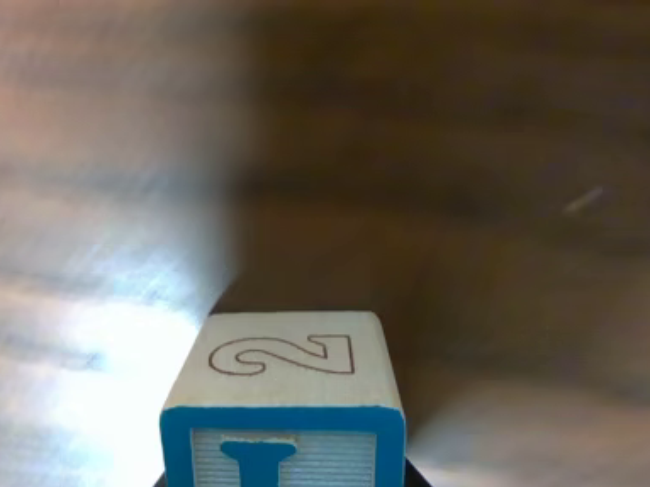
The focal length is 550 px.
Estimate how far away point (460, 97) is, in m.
0.079
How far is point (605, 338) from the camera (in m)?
0.091
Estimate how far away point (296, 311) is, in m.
0.094
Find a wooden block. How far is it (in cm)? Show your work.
Location: (282, 421)
Edge pixels: (165, 453), (404, 453)
Span in pixels = 404 - 165 = 239 px
Real span: about 3.0 cm
Distance from the camera = focal length * real span / span in pixels = 550 * 3.0 / 239 = 6.9 cm
